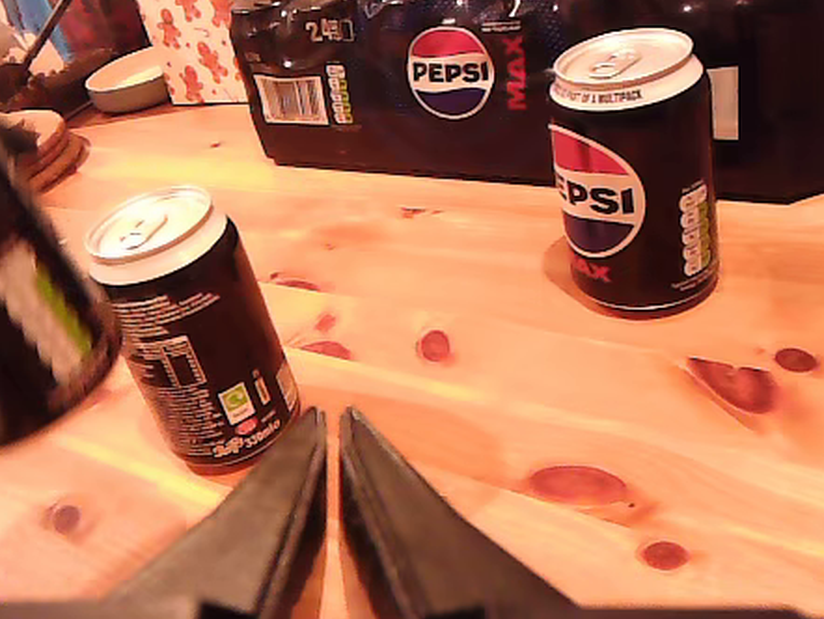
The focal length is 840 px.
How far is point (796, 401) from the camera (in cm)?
32.1
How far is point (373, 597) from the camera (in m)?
0.096
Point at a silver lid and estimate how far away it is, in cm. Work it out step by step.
Pixel: (159, 219)
Opposite edges: (87, 249), (209, 197)
Size in the image = √((209 - 87)² + (249 - 197)²) = 133 px
Physical size ≈ 5.4 cm
Distance from the camera = focal length × physical size / size in the image = 840 × 5.4 / 133 = 34.1 cm
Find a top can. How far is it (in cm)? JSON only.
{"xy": [623, 69], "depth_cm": 34.4}
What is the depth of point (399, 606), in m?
0.082
